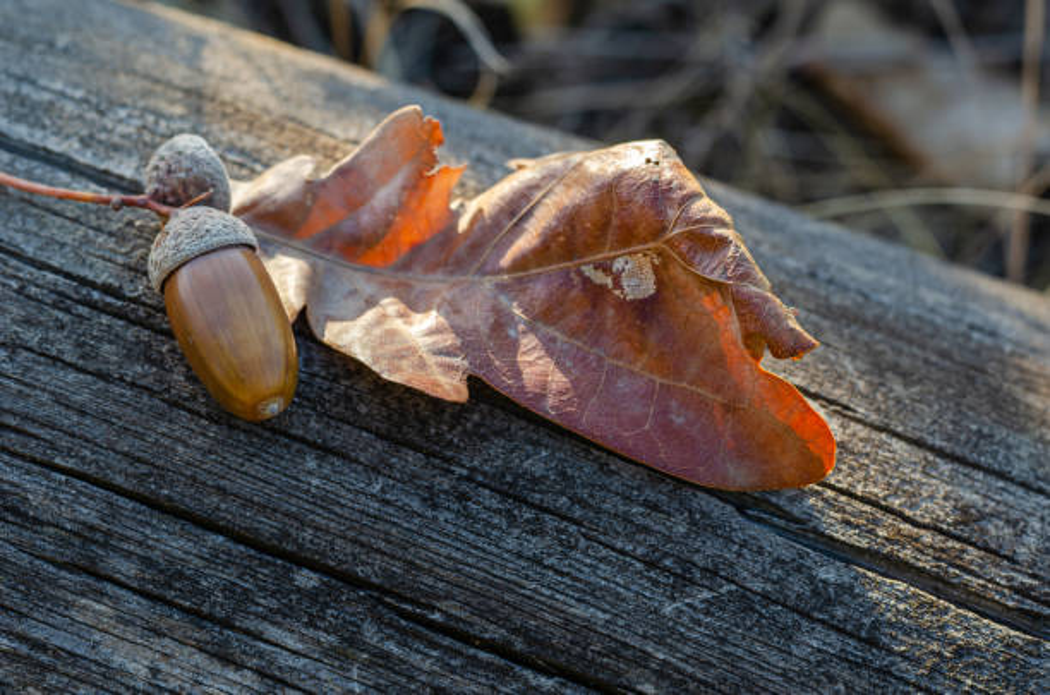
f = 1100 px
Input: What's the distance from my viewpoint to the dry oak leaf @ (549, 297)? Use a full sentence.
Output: The dry oak leaf @ (549, 297) lies at roughly 6 inches from the camera.
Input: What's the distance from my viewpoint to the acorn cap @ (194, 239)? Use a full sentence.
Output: The acorn cap @ (194, 239) lies at roughly 6 inches from the camera.
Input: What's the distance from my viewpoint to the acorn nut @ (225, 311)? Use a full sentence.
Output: The acorn nut @ (225, 311) lies at roughly 6 inches from the camera.
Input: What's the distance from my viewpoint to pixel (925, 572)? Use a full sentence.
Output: Pixel (925, 572) lies at roughly 6 inches from the camera.
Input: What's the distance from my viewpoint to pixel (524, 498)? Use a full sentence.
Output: Pixel (524, 498) lies at roughly 6 inches from the camera.
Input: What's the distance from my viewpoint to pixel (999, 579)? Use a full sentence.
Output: Pixel (999, 579) lies at roughly 6 inches from the camera.
